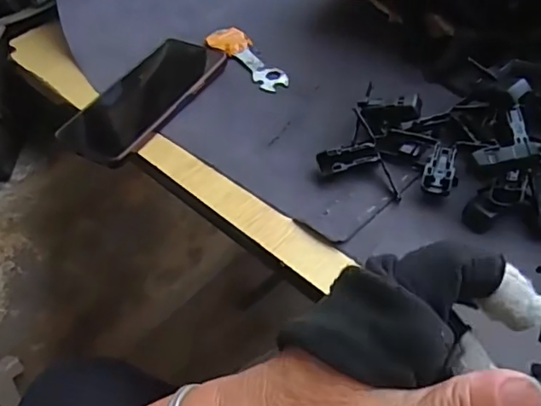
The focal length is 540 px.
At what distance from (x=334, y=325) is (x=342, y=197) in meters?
0.205

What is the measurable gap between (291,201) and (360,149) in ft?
0.218

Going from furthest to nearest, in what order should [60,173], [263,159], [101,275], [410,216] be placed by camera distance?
1. [101,275]
2. [60,173]
3. [263,159]
4. [410,216]

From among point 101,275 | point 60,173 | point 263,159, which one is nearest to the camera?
point 263,159

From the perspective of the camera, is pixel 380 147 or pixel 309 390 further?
pixel 380 147

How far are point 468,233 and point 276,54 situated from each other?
0.865 feet

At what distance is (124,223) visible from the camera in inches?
28.62

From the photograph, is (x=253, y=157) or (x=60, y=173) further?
(x=60, y=173)

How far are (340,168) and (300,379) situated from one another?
0.738 ft

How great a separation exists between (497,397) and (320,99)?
33.6 cm

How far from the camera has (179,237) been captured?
32.93 inches

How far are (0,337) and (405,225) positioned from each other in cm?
55.3

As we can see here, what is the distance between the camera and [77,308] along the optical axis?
76.8 cm

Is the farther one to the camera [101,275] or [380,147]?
[101,275]

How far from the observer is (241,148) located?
1.483ft

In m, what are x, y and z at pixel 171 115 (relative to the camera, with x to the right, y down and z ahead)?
(-0.088, -0.077, 0.481)

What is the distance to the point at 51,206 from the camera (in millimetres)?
635

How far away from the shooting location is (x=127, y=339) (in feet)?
2.961

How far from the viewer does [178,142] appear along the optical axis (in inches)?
18.05

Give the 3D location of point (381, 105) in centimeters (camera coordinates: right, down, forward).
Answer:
(8.7, -7.7, 42.8)

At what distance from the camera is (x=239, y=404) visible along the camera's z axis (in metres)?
0.220

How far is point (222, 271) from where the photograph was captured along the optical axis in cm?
95.6

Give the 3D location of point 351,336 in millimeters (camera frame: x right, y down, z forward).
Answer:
(31, 50, 204)
